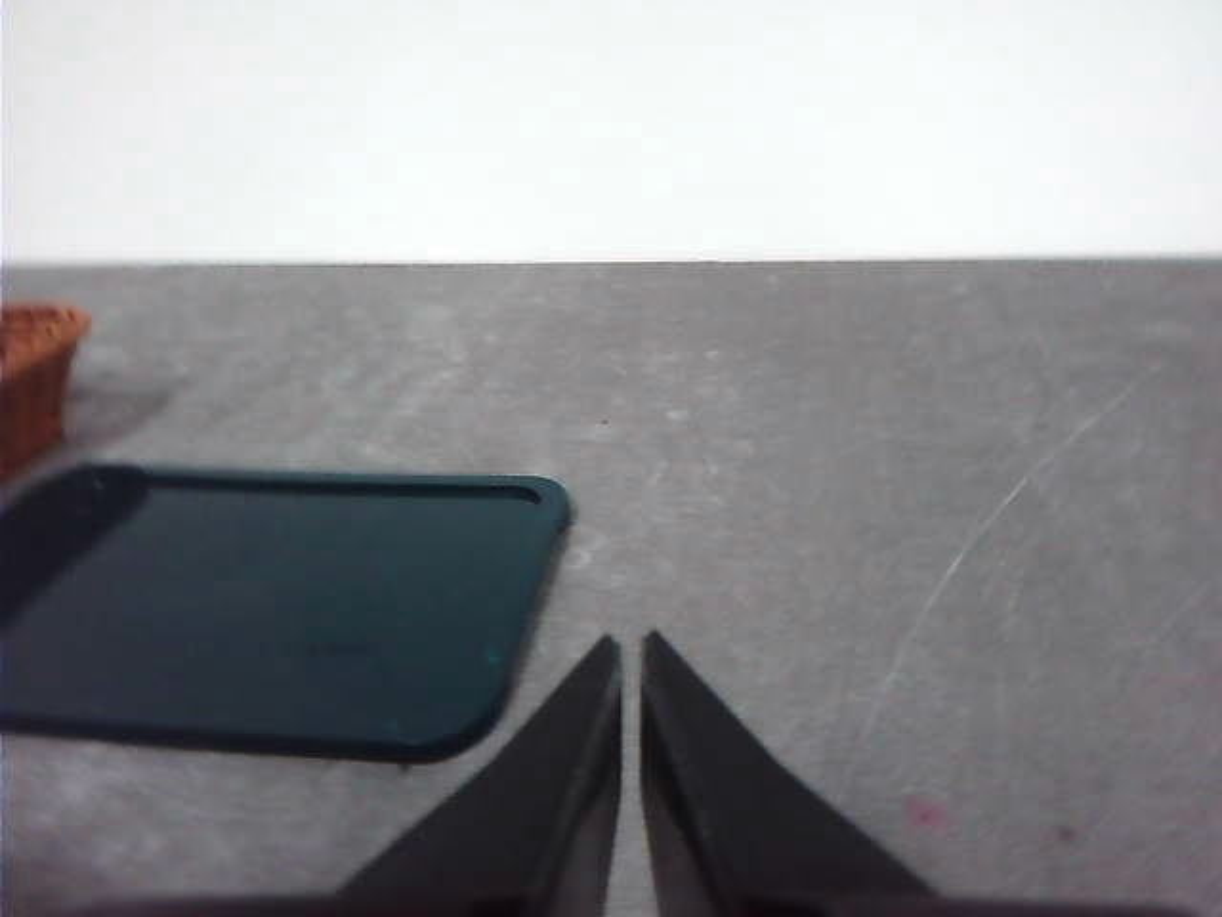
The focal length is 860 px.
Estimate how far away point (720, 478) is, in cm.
41.6
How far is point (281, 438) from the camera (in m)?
0.474
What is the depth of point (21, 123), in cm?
72.0
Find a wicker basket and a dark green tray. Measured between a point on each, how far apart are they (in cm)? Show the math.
Wicker basket: at (41, 333), depth ≈ 47.7 cm
Dark green tray: at (218, 610), depth ≈ 34.3 cm
Offset across the image ≈ 20.7 cm
Depth offset = 47.7 − 34.3 = 13.4 cm
Total distance = √(offset across the image² + depth offset²) = √(20.7² + 13.4²) = 24.7 cm
